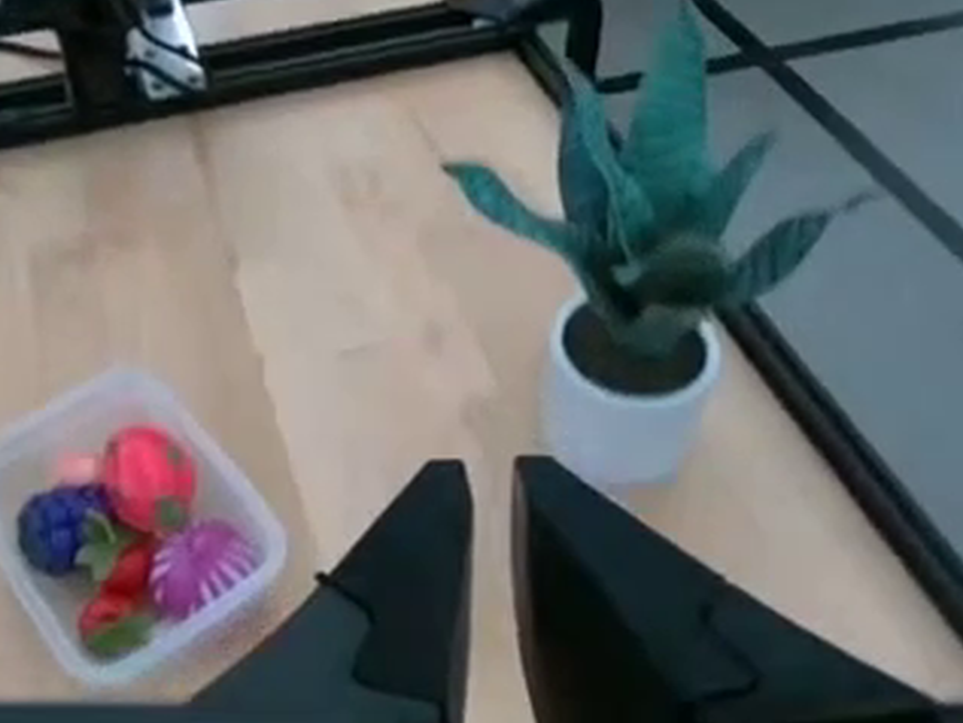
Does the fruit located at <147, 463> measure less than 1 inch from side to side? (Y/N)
N
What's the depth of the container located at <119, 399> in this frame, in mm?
567 millimeters
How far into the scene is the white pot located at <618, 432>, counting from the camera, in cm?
53.8 centimeters
